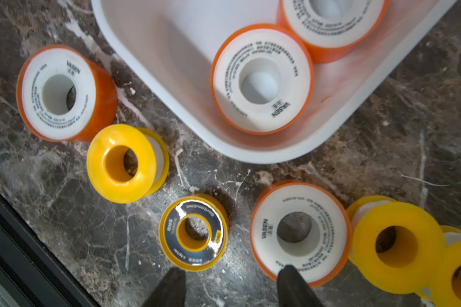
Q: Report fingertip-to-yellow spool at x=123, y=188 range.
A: I estimate 4.4 inches.
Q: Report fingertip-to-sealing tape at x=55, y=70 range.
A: I estimate 7.8 inches.
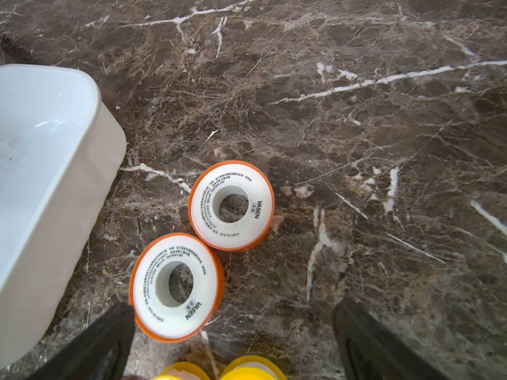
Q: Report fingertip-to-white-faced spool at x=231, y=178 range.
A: I estimate 4.2 inches.
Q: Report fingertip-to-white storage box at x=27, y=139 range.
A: I estimate 11.9 inches.
